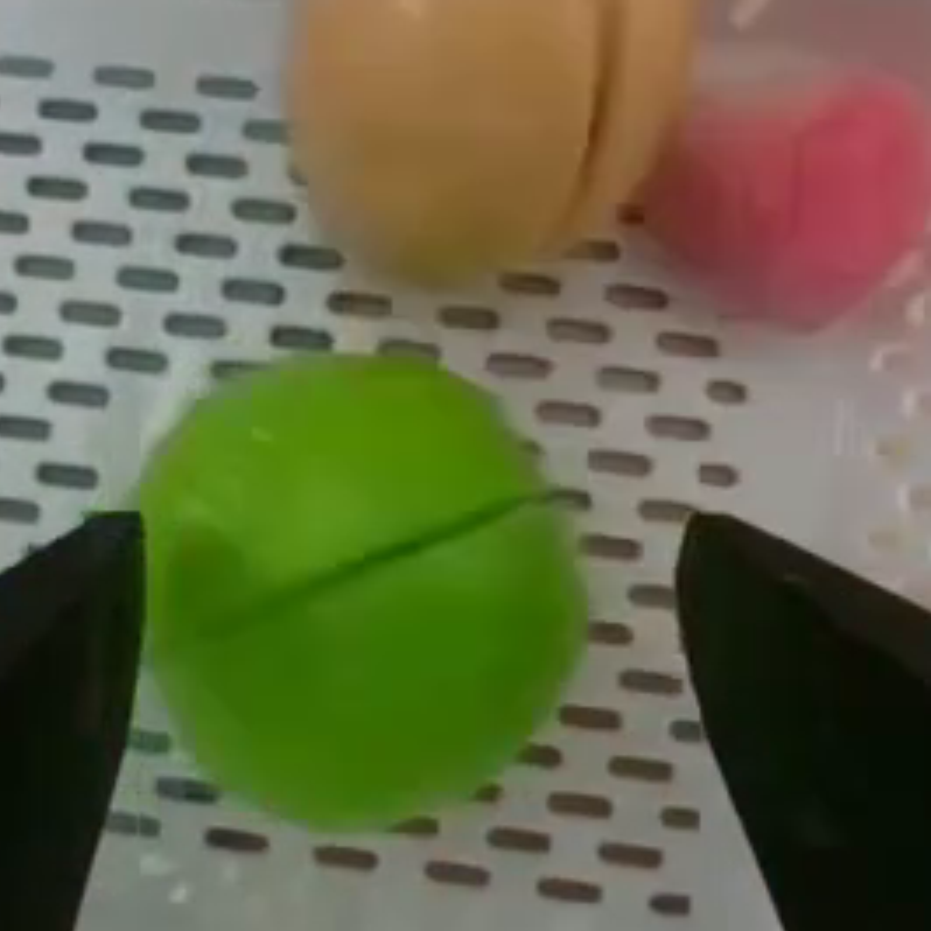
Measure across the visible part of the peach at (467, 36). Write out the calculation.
Actual size ≈ 4.3 cm
Opposite edges: (292, 36), (694, 36)
Apparent size = 694 - 292 = 402 px
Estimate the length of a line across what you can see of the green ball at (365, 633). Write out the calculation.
Actual size ≈ 4.9 cm
Opposite edges: (354, 354), (373, 830)
Apparent size = √((373 - 354)² + (830 - 354)²) = 476 px
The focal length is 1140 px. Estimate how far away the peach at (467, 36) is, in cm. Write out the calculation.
Distance from the camera = focal length · actual size / apparent size = 1140 · 4.3 / 402 = 12.2 cm
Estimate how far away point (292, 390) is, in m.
0.117
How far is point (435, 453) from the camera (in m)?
0.112
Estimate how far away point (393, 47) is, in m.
0.117
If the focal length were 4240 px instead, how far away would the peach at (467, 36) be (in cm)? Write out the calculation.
Distance from the camera = focal length · actual size / apparent size = 4240 · 4.3 / 402 = 45.4 cm
